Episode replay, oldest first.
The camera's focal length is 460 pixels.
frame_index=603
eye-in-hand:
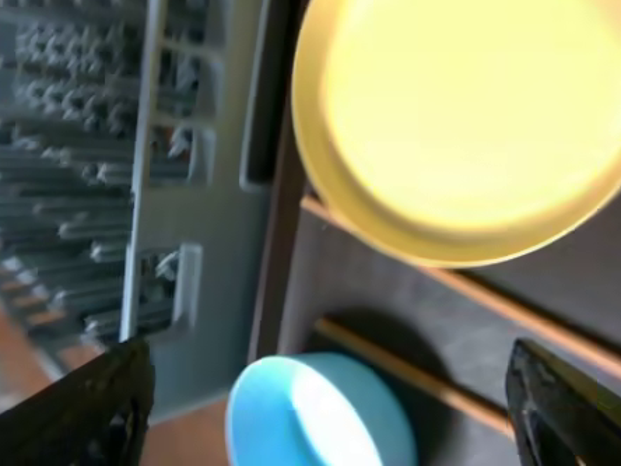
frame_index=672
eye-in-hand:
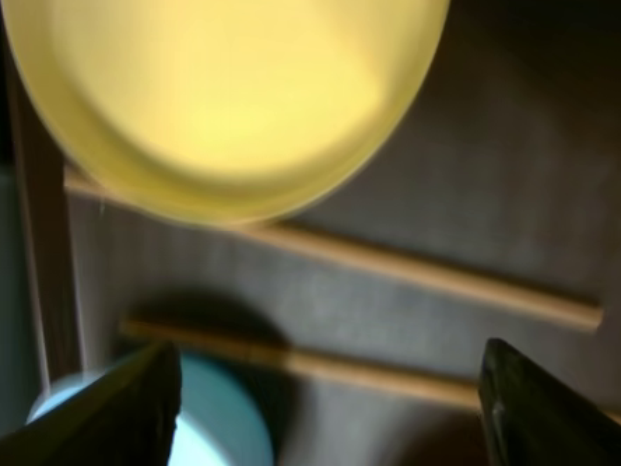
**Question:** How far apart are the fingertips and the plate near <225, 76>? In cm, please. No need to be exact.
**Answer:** 14 cm.

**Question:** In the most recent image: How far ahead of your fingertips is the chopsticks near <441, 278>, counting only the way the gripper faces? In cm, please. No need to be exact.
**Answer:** 9 cm.

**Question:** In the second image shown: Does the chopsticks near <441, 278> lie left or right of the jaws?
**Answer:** Right.

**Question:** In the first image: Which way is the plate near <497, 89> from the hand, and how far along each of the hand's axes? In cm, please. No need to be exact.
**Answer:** 8 cm right / 4 cm up / 15 cm forward.

